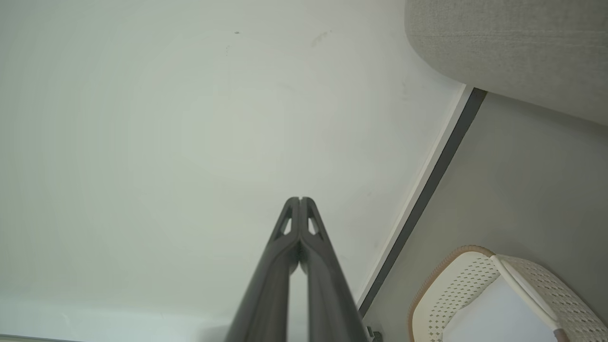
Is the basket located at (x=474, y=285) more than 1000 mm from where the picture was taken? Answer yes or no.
No.

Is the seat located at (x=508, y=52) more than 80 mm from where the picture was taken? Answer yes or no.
Yes.

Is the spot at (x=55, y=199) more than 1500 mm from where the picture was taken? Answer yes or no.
No.

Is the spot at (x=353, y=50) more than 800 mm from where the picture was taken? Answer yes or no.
No.

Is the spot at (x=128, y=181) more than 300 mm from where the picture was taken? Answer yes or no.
Yes.

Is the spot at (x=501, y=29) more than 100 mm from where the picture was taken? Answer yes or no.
Yes.

